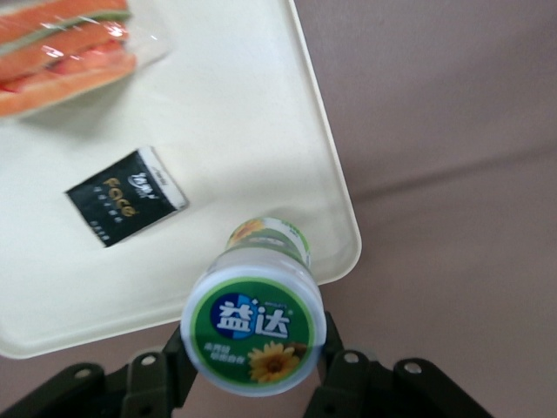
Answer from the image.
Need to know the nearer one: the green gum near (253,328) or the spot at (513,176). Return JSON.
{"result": "green gum near (253,328)"}
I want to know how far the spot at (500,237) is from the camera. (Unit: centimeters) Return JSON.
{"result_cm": 27.6}
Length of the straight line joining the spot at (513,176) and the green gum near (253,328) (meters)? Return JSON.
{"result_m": 0.247}
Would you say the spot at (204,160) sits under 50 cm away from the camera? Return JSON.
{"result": true}
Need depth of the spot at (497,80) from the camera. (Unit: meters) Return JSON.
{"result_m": 0.240}
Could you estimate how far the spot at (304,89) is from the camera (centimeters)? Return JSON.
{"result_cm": 24.8}
